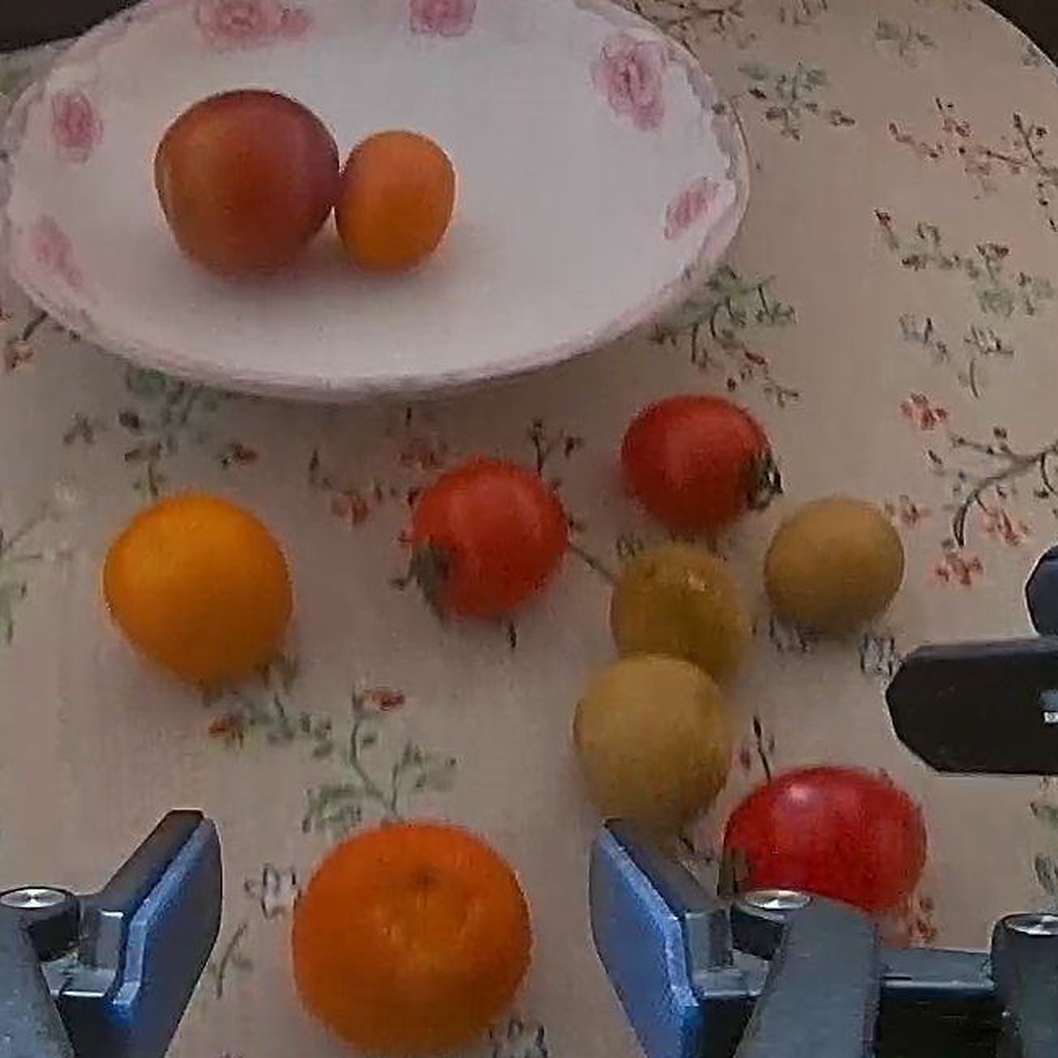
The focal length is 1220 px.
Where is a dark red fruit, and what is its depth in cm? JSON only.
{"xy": [244, 182], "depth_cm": 25.4}
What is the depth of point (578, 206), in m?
0.29
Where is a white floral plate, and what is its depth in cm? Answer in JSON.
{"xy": [511, 296], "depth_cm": 27.6}
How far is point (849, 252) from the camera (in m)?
0.30
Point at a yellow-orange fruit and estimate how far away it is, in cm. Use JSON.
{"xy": [195, 586], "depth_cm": 20.3}
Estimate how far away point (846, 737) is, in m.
0.21
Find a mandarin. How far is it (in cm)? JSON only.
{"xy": [411, 937], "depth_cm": 16.5}
